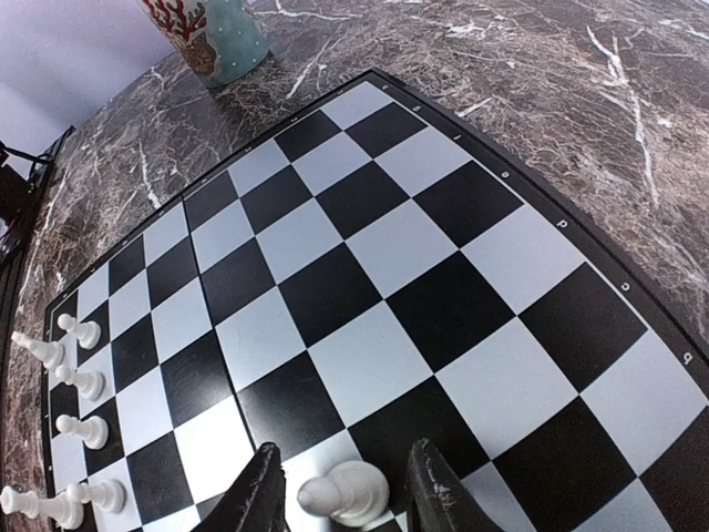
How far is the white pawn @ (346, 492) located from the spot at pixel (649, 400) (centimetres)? It's about 8.9 cm.
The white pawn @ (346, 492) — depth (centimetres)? It's 8.2 cm away.
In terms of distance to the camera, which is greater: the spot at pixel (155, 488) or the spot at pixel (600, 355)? The spot at pixel (155, 488), I'd say.
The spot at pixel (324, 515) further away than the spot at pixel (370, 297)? No
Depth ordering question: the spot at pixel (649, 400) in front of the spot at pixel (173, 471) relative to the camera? Yes
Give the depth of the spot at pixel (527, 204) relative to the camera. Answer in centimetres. It's about 12.7 cm away.
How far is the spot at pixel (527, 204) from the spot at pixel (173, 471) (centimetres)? Around 16.6 cm.
